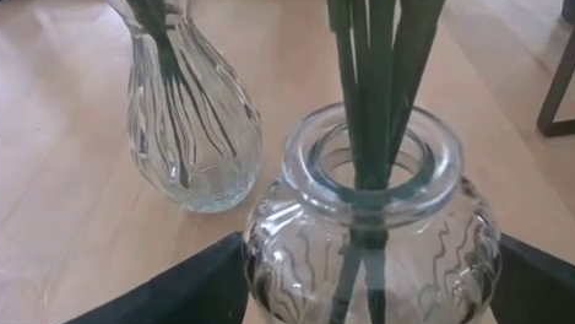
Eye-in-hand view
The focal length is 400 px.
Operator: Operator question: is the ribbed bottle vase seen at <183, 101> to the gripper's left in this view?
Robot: yes
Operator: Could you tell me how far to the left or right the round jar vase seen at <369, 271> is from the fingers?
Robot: 0.3 centimeters to the left
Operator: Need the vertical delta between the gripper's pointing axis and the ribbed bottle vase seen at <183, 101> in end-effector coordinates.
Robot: 3.0 centimeters up
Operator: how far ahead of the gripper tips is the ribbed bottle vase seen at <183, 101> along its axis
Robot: 7.0 centimeters
